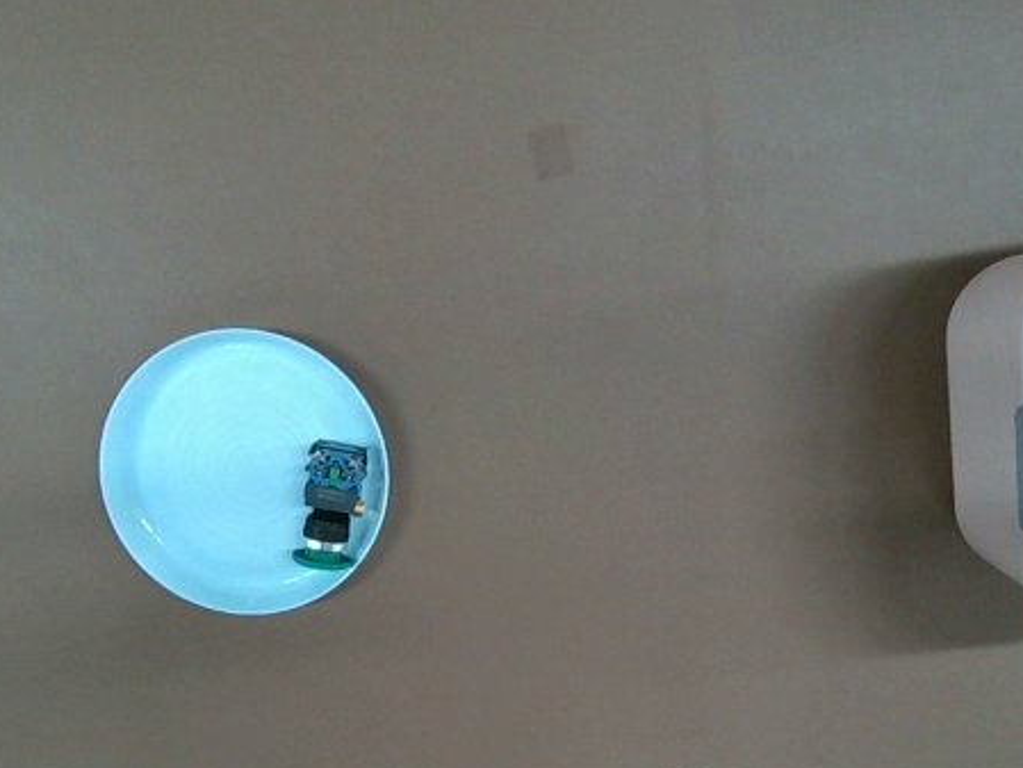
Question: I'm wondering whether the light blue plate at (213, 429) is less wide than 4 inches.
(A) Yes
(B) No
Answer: (B)

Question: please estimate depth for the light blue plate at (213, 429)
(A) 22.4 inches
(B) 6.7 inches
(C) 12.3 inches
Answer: (A)

